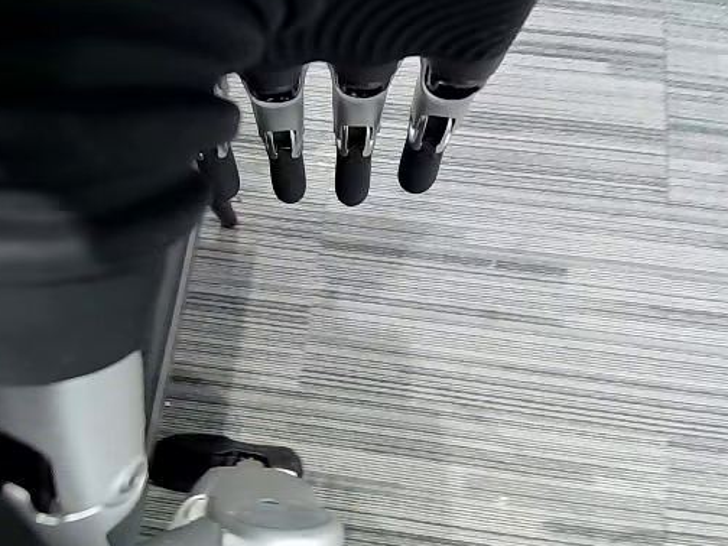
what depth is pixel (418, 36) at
Approximately 8.8 cm

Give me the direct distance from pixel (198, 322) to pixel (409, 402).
Approximately 28.6 cm

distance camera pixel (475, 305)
Approximately 59.9 cm

